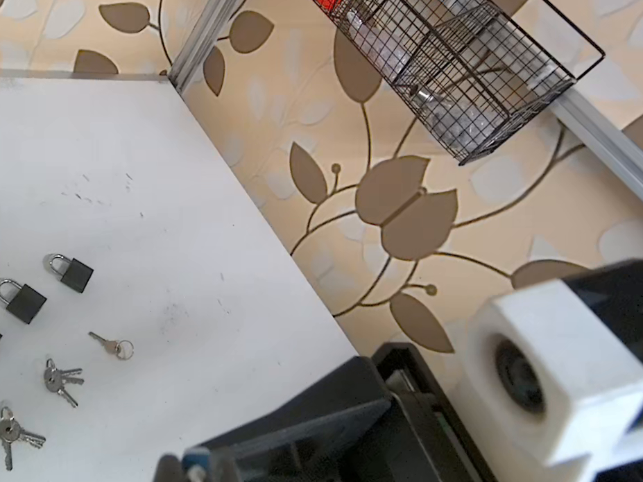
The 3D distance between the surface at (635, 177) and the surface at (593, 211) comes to 63mm.
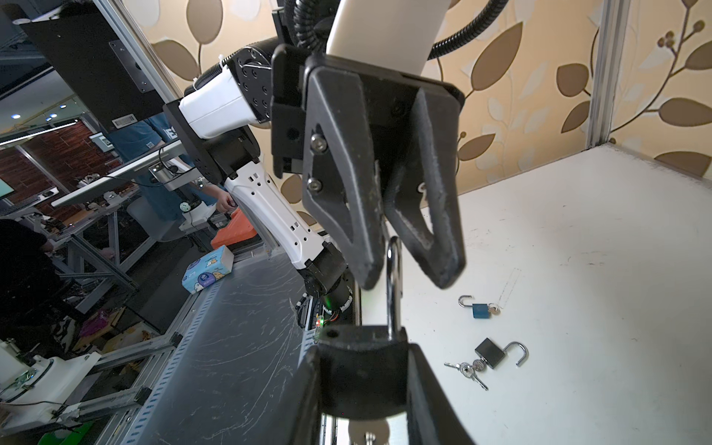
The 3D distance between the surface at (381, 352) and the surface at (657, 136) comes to 846mm.
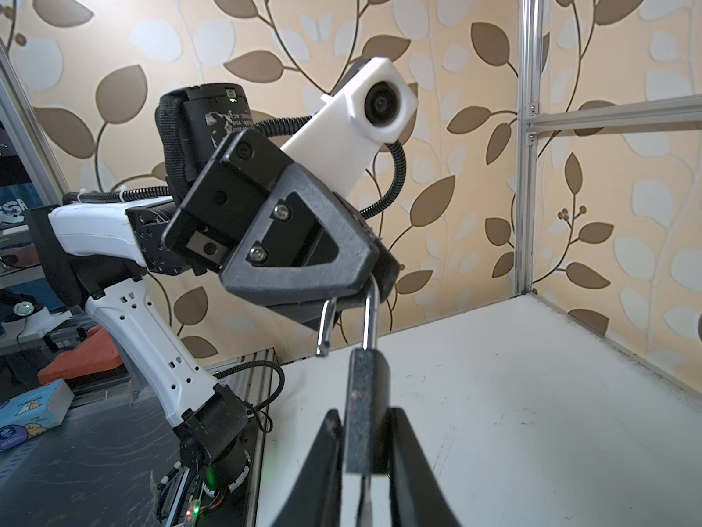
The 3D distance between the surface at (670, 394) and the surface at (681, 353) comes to 78mm.
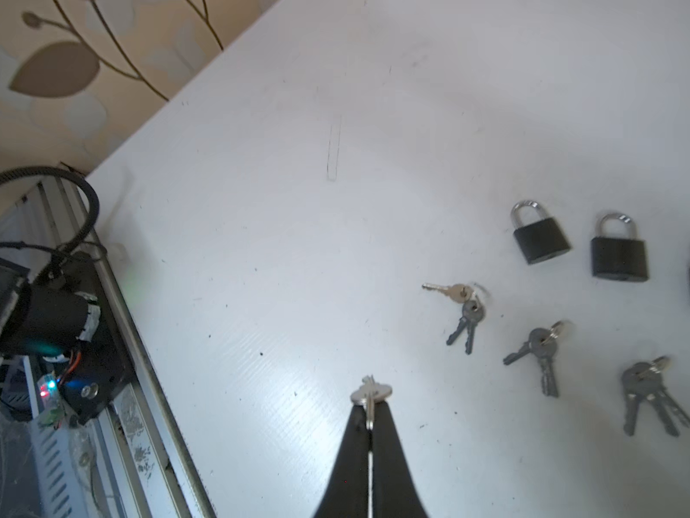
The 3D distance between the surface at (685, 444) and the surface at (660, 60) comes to 309mm.
